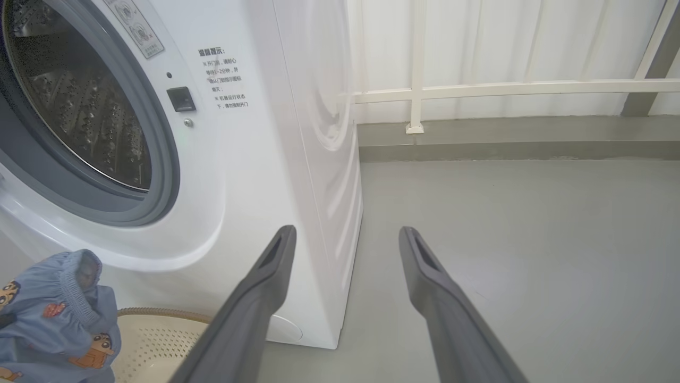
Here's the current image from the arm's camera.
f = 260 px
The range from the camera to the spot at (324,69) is 37 centimeters.
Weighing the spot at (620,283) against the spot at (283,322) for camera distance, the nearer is the spot at (283,322).
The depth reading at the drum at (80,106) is 53 centimeters.
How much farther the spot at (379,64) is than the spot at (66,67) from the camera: 57 centimeters.
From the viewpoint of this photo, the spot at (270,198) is 28 centimeters away.
